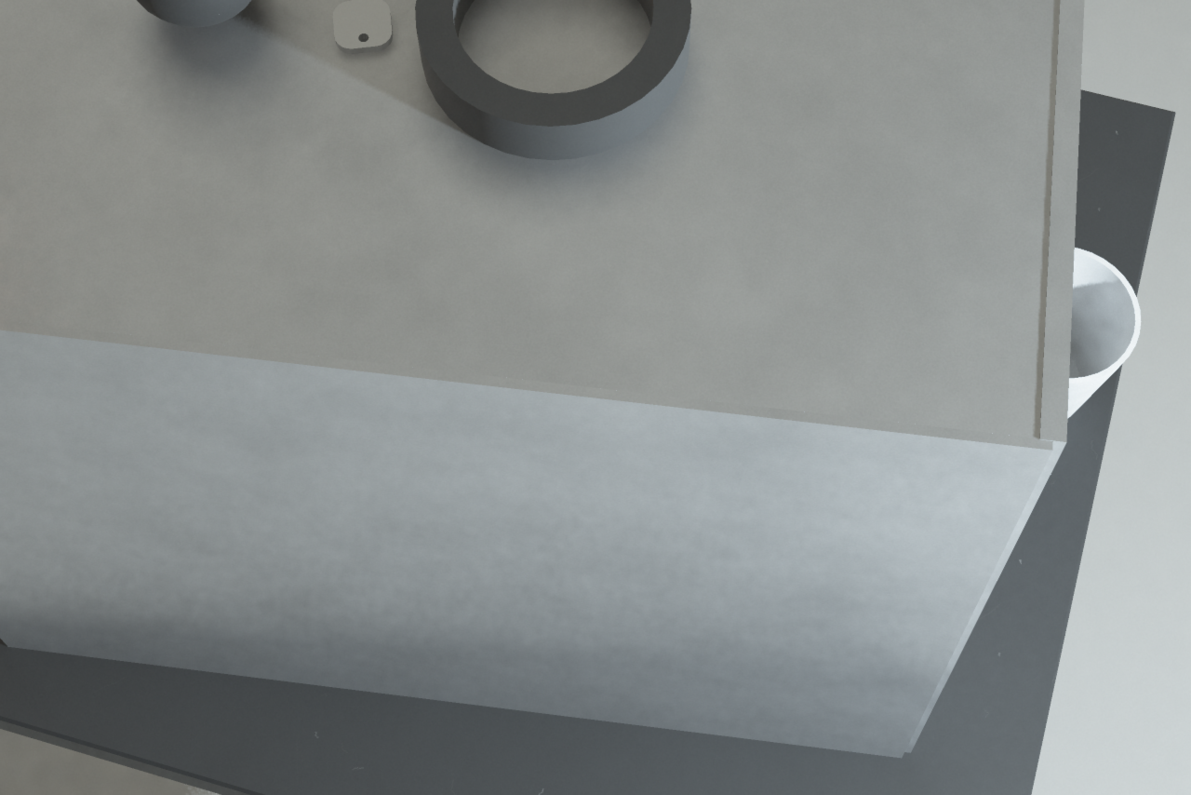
Q: So how far is the spot at <1144, 326> from the spot at <27, 315>? (in centimetres) Just the number.
A: 148.9
Q: How far back from the lens is the spot at <582, 763>? (in centimetres) Just the number.
A: 112.0
Q: Would you say the spot at <1144, 326> is behind the spot at <709, 221>, depth-wise, from the camera's view?
A: Yep.
Q: Which of the spot at <53, 10> or the spot at <1115, 363> is the shorter distance from the camera?
A: spot at <53, 10>
Q: From this vantage point, how far off is the spot at <27, 315>? (in centimetres) Just the number.
A: 75.2
